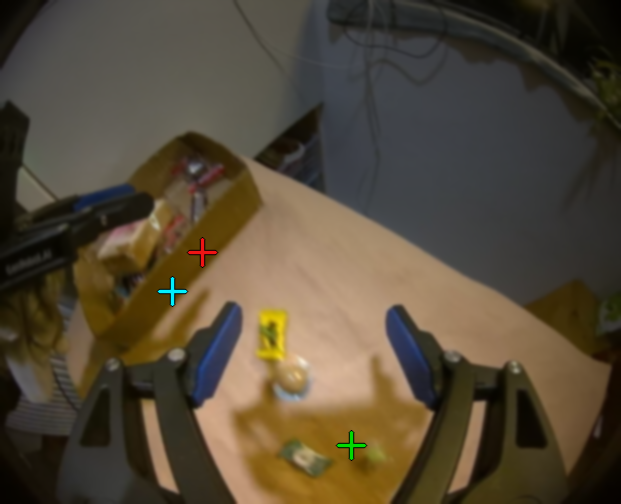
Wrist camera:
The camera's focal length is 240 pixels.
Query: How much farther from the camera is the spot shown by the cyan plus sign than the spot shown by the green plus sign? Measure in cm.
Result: 6.6
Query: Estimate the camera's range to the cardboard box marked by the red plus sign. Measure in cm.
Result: 22.5
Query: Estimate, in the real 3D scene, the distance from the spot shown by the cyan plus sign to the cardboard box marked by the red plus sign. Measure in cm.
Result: 5.4
